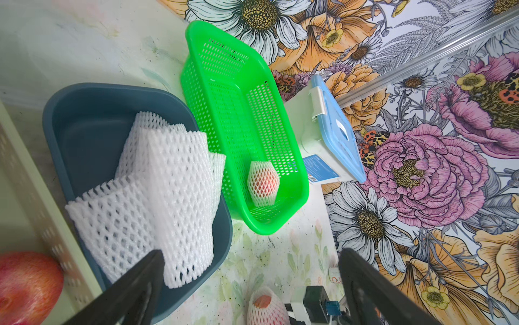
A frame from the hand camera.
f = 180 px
Which way, left or right, should the dark blue bin seen at (89,113) be dragged across the image to reach the green basket seen at (235,103)?
Answer:
Right.
Quick question: up or down in the image to get the gripper closer to the dark blue bin seen at (89,113)?
Answer:
Up.
Would carrying the green basket seen at (235,103) to the dark blue bin seen at (89,113) move it farther from the camera or closer to the camera?
Answer:
Closer.
